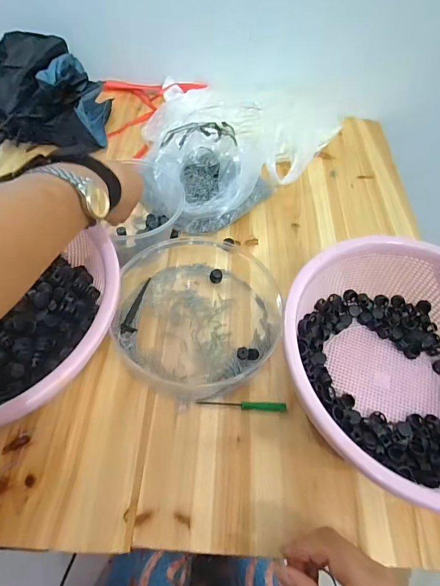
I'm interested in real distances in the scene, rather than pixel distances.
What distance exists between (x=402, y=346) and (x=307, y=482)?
209 millimetres

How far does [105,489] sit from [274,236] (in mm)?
400

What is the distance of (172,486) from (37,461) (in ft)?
0.45

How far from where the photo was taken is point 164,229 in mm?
513

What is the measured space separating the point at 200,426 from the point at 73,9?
4.504ft

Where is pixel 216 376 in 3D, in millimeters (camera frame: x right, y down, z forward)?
(-4, 96, 414)

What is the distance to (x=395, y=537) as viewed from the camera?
13.71 inches

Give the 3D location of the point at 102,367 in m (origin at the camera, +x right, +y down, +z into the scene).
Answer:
(-0.136, 0.086, 0.417)

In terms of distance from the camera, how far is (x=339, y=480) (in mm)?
374

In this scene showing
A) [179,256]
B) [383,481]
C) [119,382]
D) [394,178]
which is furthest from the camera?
[394,178]

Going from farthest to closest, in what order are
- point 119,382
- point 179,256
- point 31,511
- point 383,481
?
point 179,256, point 119,382, point 31,511, point 383,481

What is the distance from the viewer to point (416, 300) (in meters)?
0.47

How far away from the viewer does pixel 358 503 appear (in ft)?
1.19

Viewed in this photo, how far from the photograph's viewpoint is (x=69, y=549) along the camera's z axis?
0.32 metres

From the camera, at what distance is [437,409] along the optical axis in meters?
0.42

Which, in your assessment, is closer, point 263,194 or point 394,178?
point 263,194

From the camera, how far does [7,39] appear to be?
62.8 cm

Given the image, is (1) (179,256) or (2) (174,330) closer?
(2) (174,330)

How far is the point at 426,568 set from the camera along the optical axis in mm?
336

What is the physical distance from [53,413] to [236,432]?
197 millimetres

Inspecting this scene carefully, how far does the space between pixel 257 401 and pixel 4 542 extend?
10.63 inches

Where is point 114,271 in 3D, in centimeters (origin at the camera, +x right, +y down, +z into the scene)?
(-10.7, -2.2, 36.5)

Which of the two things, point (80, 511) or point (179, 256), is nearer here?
point (80, 511)
